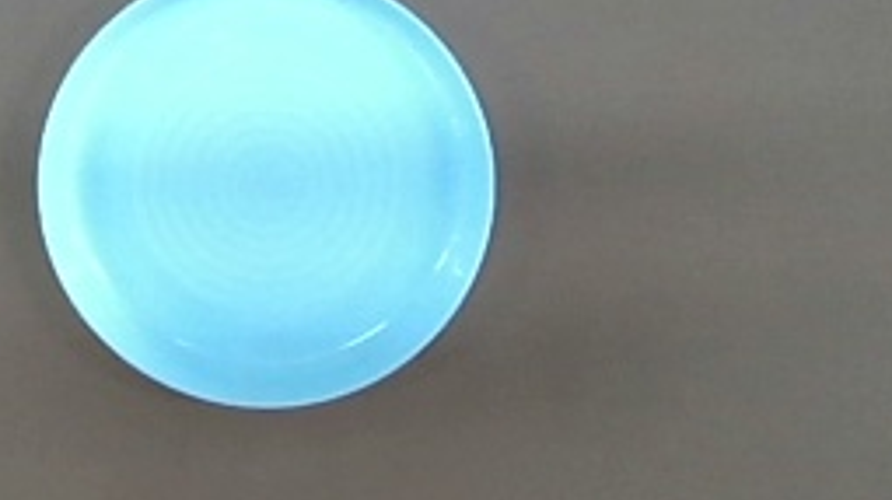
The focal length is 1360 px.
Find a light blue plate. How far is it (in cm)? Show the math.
Location: (271, 194)
Opposite edges: (107, 25), (426, 344)
Span in pixels = √((426 - 107)² + (344 - 25)²) = 451 px
Actual span ≈ 18.5 cm
Distance from the camera = focal length · actual span / span in pixels = 1360 · 18.5 / 451 = 55.8 cm
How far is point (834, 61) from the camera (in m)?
0.552
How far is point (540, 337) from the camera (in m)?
0.578
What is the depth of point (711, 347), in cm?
57.9
